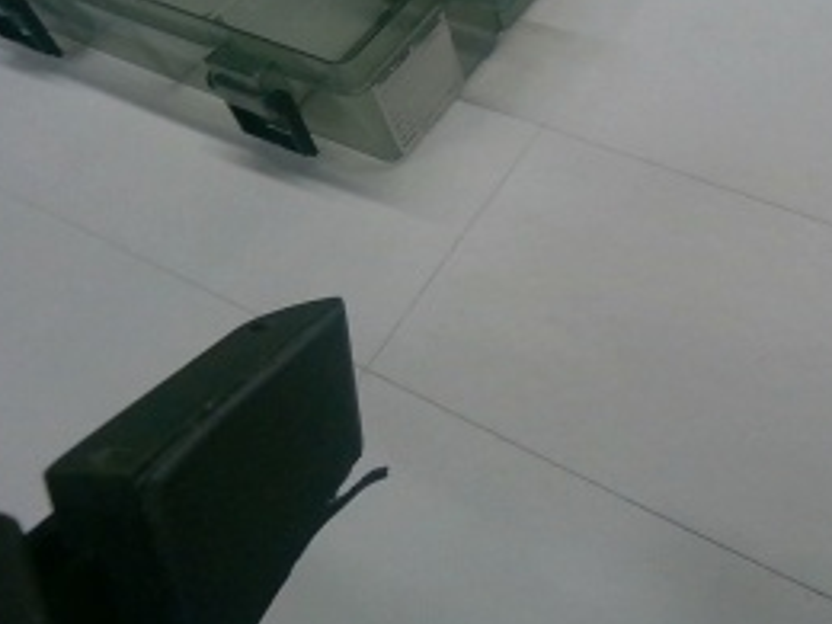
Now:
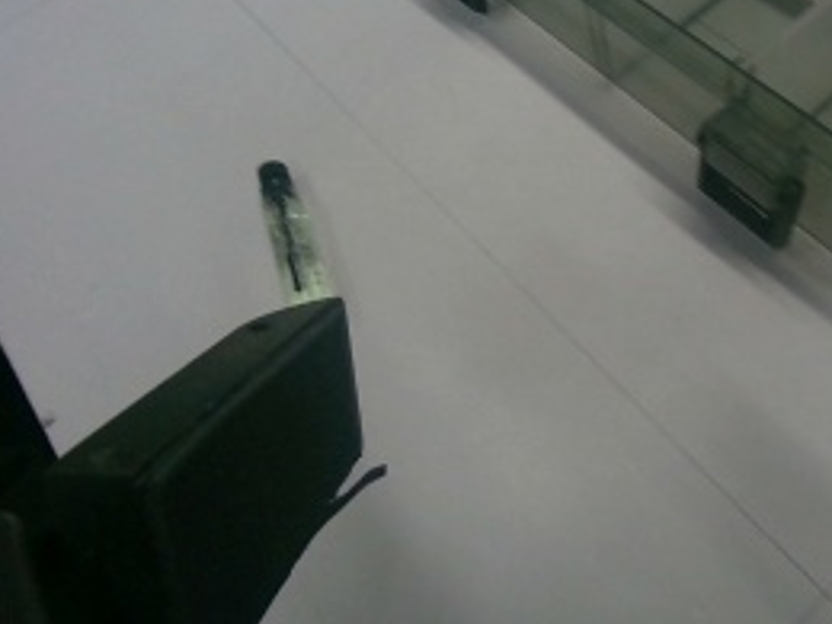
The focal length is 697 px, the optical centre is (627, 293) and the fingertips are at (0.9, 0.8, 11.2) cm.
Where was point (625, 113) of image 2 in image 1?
[192, 101]
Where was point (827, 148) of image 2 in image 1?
[274, 54]
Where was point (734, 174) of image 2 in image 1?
[243, 103]
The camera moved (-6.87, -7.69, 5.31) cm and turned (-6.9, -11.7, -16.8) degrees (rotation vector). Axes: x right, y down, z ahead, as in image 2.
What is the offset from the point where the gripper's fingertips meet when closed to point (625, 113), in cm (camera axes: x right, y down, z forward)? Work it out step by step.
In image 1: (192, 101)
Lens distortion: small
With the camera's turn undone = (192, 101) rotated by (6.9, 11.7, 16.8) degrees = (432, -64)
Parallax in x = 432 - 625 = -193 px
Pixels from centre = 432 - 627 = -195 px
Depth = (focal length · move right - pixels from centre · move ahead) / parallax = (697 · (-6.87) - (-195) · 5.31) / (-193) = (-4788.39 - (-1035.45)) / (-193) = -3752.94 / (-193) = 19.4 cm
Right of the camera = (x - centre x) · depth / focal length = (625 - 627) · 19.4 / 697 = -0.1 cm
Down from the camera = (y - centre y) · depth / focal length = (113 - 293) · 19.4 / 697 = -5.0 cm
Offset = (right, down, depth) - fingertips = (-0.1, -5.0, 19.4) - (0.9, 0.8, 11.2) = (-1.0, -5.8, 8.2) cm
Would the fingertips close on that exact spot? no
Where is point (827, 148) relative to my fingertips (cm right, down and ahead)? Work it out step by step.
In image 1: (274, 54)
Lens distortion: small
With the camera's turn undone = (274, 54) rotated by (6.9, 11.7, 16.8) degrees = (515, -95)
Parallax in x = 515 - 827 = -312 px
Pixels from centre = 515 - 627 = -112 px
Depth = (focal length · move right - pixels from centre · move ahead) / parallax = (697 · (-6.87) - (-112) · 5.31) / (-312) = (-4788.39 - (-594.72)) / (-312) = -4193.67 / (-312) = 13.4 cm
Right of the camera = (x - centre x) · depth / focal length = (827 - 627) · 13.4 / 697 = 3.8 cm
Down from the camera = (y - centre y) · depth / focal length = (148 - 293) · 13.4 / 697 = -2.8 cm
Offset = (right, down, depth) - fingertips = (3.8, -2.8, 13.4) - (0.9, 0.8, 11.2) = (2.9, -3.6, 2.2) cm
Would the fingertips close on that exact spot? no
